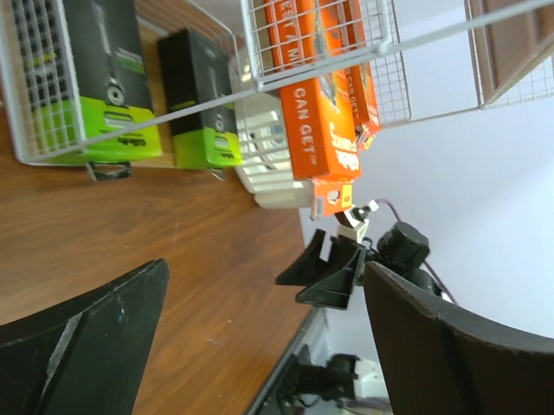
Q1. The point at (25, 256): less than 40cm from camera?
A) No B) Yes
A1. B

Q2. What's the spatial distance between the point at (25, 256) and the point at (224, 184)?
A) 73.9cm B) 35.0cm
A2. B

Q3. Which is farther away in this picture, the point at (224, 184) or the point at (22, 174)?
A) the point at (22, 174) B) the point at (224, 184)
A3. B

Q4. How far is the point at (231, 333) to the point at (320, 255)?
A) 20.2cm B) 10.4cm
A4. A

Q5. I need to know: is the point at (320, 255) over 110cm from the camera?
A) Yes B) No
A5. B

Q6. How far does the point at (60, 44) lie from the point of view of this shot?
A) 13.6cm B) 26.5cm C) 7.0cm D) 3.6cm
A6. B

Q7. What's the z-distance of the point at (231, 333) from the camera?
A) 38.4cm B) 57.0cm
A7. B

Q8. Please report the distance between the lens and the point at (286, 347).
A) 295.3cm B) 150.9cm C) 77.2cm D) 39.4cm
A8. C

